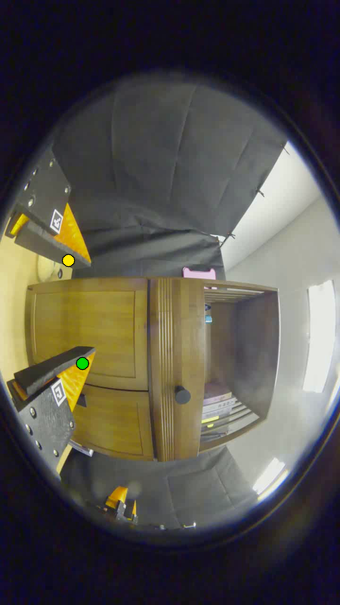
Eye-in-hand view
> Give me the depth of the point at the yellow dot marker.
The point at the yellow dot marker sits about 4.3 inches away.
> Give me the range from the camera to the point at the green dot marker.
The depth is 4.4 inches.
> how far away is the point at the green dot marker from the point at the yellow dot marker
Roughly 3.9 inches.
